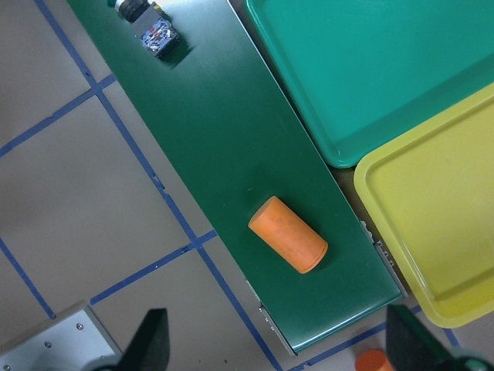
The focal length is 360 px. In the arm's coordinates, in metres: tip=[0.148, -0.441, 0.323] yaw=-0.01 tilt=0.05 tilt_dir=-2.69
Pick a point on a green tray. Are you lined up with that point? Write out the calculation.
Green tray: pixel (211, 103)
Where the gripper would land: (270, 213)
Offset right in the picture ≈ -0.064 m
Offset up in the picture ≈ 0.122 m
Picture right, in the arm's axes = (cos(yaw), sin(yaw)) = (cos(-0.01), sin(-0.01)) = (1.000, -0.010)
Picture up, in the arm's axes = (-sin(yaw), cos(yaw)) = (0.010, 1.000)
Move = offset right × picture right + offset up × picture up = -0.064 × (1.000, -0.010) + 0.122 × (0.010, 1.000) = (-0.063, 0.123) m
New position = tip + move = (0.148, -0.441) + (-0.063, 0.123) = (0.085, -0.318) m
Distance to move = √((-0.063)² + 0.123²) = 0.138 m
Lined up (within 0.02 m)? 0.138 ≥ 0.02, so no
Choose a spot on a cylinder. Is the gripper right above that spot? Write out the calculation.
Cylinder: pixel (275, 223)
Where the gripper would land: (270, 213)
Offset right in the picture ≈ 0.005 m
Offset up in the picture ≈ -0.011 m
Picture right, in the arm's axes = (cos(yaw), sin(yaw)) = (cos(-0.01), sin(-0.01)) = (1.000, -0.010)
Picture up, in the arm's axes = (-sin(yaw), cos(yaw)) = (0.010, 1.000)
Move = offset right × picture right + offset up × picture up = 0.005 × (1.000, -0.010) + (-0.011) × (0.010, 1.000) = (0.005, -0.011) m
New position = tip + move = (0.148, -0.441) + (0.005, -0.011) = (0.153, -0.452) m
Distance to move = √(0.005² + (-0.011)²) = 0.012 m
Lined up (within 0.02 m)? 0.012 < 0.02, so yes
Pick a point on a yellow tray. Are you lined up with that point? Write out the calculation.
Yellow tray: pixel (424, 185)
Where the gripper would land: (270, 213)
Offset right in the picture ≈ 0.206 m
Offset up in the picture ≈ 0.019 m
Picture right, in the arm's axes = (cos(yaw), sin(yaw)) = (cos(-0.01), sin(-0.01)) = (1.000, -0.010)
Picture up, in the arm's axes = (-sin(yaw), cos(yaw)) = (0.010, 1.000)
Move = offset right × picture right + offset up × picture up = 0.206 × (1.000, -0.010) + 0.019 × (0.010, 1.000) = (0.206, 0.017) m
New position = tip + move = (0.148, -0.441) + (0.206, 0.017) = (0.354, -0.424) m
Distance to move = √(0.206² + 0.017²) = 0.207 m
Lined up (within 0.02 m)? 0.207 ≥ 0.02, so no
